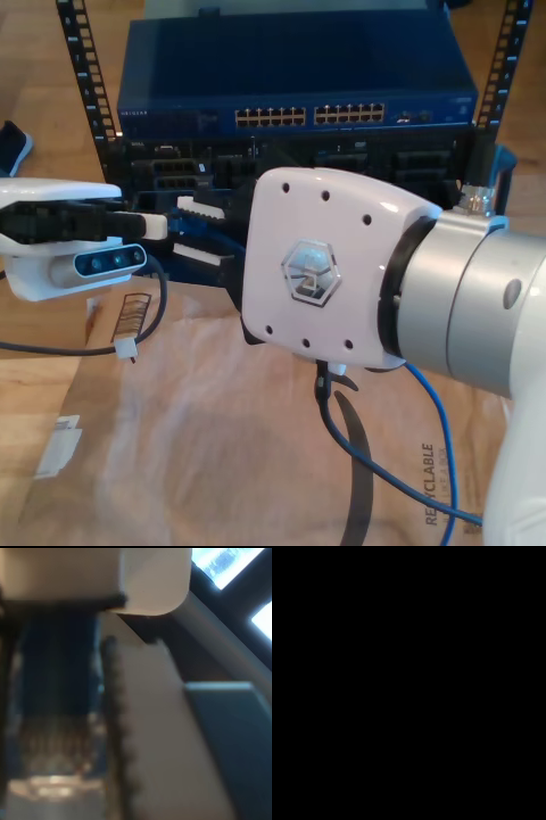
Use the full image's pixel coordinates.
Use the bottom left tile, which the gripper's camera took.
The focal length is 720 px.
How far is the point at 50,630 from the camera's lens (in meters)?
0.12

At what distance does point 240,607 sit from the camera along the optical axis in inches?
101.69

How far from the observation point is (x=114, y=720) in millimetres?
97

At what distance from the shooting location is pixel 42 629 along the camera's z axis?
0.12 metres

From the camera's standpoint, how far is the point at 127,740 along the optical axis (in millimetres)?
91

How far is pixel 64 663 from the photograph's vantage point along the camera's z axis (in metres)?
0.12

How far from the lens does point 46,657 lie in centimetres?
11.7

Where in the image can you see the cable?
[50,684]

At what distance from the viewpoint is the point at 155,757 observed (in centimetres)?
8.7
